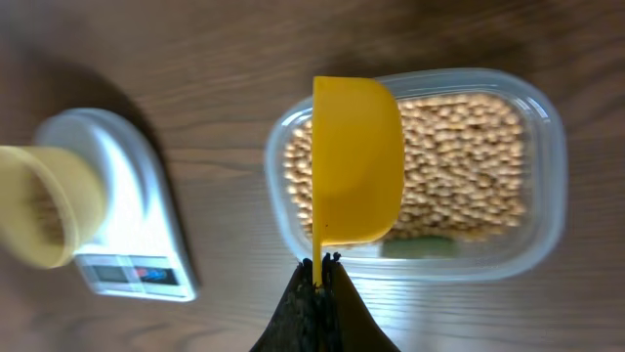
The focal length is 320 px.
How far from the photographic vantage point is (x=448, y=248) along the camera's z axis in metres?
0.20

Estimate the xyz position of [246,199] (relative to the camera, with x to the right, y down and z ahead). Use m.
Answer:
(-0.061, 0.025, 0.305)

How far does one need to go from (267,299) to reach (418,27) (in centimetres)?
28.6

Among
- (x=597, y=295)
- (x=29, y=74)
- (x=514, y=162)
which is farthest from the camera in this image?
(x=29, y=74)

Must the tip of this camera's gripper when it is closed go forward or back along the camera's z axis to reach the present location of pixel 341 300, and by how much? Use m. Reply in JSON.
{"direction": "back", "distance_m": 0.024}

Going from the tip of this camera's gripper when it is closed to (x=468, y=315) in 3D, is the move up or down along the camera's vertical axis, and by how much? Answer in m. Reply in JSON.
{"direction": "down", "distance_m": 0.084}

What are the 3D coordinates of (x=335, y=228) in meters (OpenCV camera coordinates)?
(0.008, 0.017, 0.100)

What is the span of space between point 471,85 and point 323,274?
5.12 inches

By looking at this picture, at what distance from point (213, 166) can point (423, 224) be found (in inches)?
7.79

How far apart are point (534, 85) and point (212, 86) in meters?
0.25

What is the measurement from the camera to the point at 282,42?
0.827ft

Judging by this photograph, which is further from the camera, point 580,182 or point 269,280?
point 269,280

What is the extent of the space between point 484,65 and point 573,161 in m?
0.09

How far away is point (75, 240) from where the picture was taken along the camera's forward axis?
11.03 inches

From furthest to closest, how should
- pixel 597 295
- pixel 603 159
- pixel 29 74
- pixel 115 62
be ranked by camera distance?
pixel 29 74 → pixel 115 62 → pixel 597 295 → pixel 603 159

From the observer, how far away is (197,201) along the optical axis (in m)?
0.33

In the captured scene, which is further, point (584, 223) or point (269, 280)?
point (269, 280)

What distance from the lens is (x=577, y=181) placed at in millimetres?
214

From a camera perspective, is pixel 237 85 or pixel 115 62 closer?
pixel 237 85

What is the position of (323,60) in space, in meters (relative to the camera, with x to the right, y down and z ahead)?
(0.011, -0.088, 0.246)

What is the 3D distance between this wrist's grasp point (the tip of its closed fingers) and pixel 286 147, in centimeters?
12.2

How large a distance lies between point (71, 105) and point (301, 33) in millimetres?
275

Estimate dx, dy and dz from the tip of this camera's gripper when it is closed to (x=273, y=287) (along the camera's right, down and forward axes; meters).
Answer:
(-0.036, 0.082, 0.230)

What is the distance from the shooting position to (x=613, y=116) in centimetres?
19.8

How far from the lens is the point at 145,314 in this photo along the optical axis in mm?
406

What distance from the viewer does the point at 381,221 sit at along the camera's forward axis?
0.340ft

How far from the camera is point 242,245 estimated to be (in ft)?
1.06
